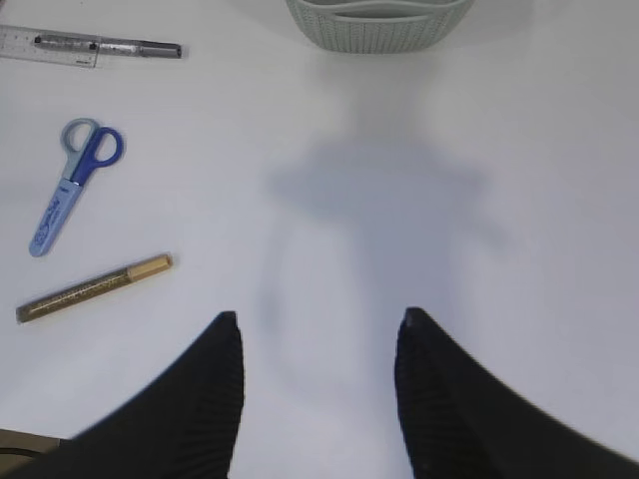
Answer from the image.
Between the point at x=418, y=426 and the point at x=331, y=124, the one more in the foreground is the point at x=418, y=426.
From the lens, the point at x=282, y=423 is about 0.386 m away.
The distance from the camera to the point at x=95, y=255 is 0.414 m.
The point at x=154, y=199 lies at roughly 0.418 m from the camera.
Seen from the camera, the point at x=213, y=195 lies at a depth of 0.415 m.
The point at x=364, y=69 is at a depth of 0.423 m.
